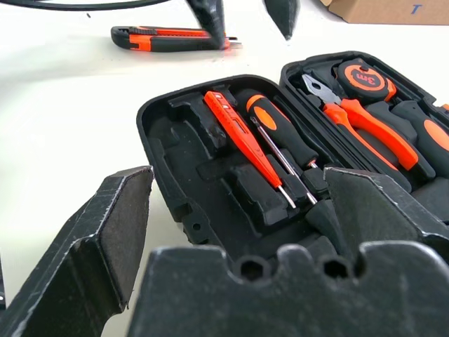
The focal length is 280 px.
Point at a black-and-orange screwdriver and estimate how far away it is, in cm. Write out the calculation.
Location: (229, 119)
Opposite edges: (244, 155), (258, 144)
Span in the image = sqrt((258 - 244)**2 + (155 - 144)**2) = 18 px
True span ~ 1.4 cm
Distance from the camera = focal length * true span / span in the image = 280 * 1.4 / 18 = 21.8 cm
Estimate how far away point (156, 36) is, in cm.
31.7
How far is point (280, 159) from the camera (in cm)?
22.5
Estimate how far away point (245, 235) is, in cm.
19.3
